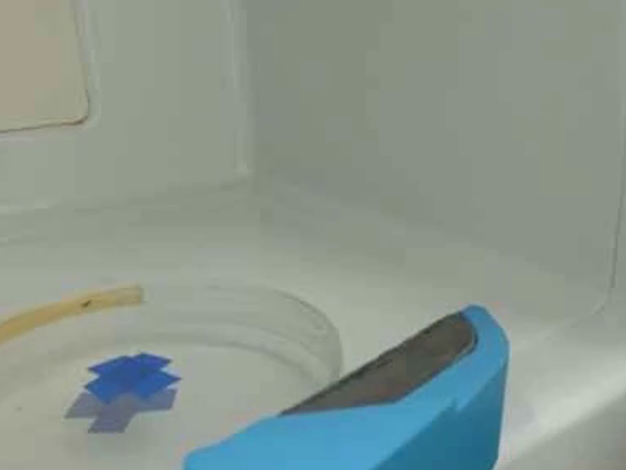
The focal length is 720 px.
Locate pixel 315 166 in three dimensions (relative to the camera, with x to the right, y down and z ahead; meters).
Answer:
(0.001, -0.033, 0.352)

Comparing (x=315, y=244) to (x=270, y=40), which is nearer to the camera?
(x=315, y=244)

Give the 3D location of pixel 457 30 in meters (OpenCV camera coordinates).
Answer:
(0.052, -0.073, 0.256)

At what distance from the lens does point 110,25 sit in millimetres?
354

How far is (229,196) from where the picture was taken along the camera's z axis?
385mm

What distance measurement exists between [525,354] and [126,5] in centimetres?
25.5

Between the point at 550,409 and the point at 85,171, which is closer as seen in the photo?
the point at 550,409

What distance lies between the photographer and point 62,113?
0.353m

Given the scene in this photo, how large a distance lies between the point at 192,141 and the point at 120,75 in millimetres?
48

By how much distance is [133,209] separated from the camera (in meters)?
0.375

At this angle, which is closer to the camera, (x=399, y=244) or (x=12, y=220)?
(x=399, y=244)

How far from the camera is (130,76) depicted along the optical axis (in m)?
0.364

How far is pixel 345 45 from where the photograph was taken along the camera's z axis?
31.2 centimetres

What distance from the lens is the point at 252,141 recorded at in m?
0.394

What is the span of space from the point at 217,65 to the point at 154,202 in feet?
0.256

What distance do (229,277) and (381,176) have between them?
3.22 inches

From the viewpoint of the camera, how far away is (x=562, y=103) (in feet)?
0.733

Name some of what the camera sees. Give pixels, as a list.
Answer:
- clear dish (249, 350)
